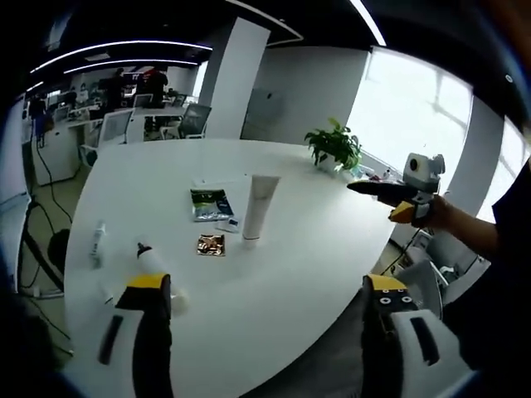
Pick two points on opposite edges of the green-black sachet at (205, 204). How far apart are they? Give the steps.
Actual span ≈ 11.2 cm
Edges: (192, 205), (229, 203)
Span in pixels = √((229 − 192)² + (205 − 203)²) = 37 px
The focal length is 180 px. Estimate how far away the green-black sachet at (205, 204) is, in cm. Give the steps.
Distance from the camera = focal length × actual span ÷ span in pixels = 180 × 11.2 ÷ 37 = 54.5 cm
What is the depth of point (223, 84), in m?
2.338
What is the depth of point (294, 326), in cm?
26.0
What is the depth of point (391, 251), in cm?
185.7
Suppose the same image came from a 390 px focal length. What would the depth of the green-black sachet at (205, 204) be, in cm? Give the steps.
Distance from the camera = focal length × actual span ÷ span in pixels = 390 × 11.2 ÷ 37 = 118.1 cm
